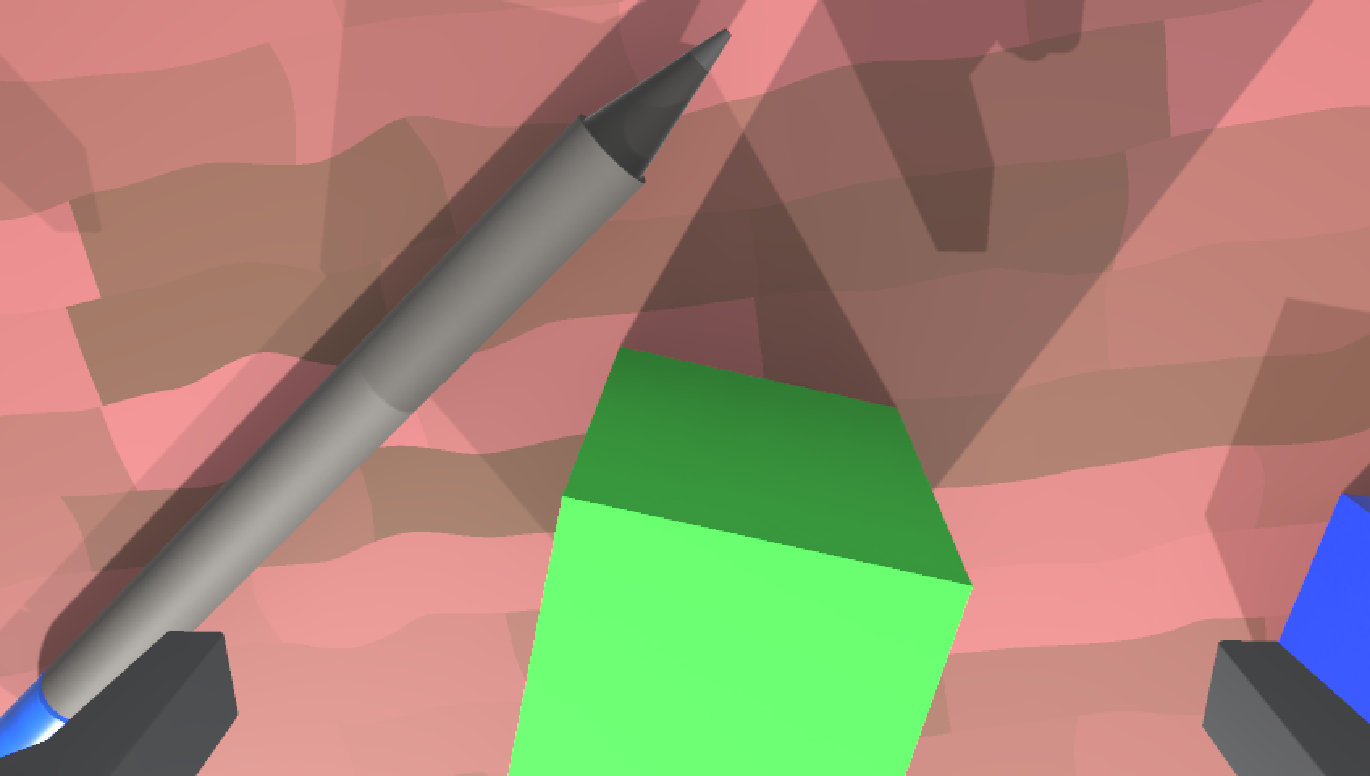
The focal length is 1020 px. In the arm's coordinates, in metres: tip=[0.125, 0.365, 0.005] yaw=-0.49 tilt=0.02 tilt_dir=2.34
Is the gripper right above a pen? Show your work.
Pen: at (374, 387)
Where the gripper would land: (721, 494)
Error right in the picture ≈ -0.042 m
Error up in the picture ≈ 0.019 m
Picture right, in the arm's axes = (cos(yaw), sin(yaw)) = (cos(-0.49), sin(-0.49)) = (0.882, -0.471)
Picture up, in the arm's axes = (-sin(yaw), cos(yaw)) = (0.471, 0.882)
Move = error right × picture right + error up × picture up = -0.042 × (0.882, -0.471) + 0.019 × (0.471, 0.882) = (-0.028, 0.037) m
New position = tip + move = (0.125, 0.365) + (-0.028, 0.037) = (0.097, 0.402) m
Length of the move = √((-0.028)² + 0.037²) = 0.046 m
Lined up (within 0.02 m)? 0.046 ≥ 0.02, so no
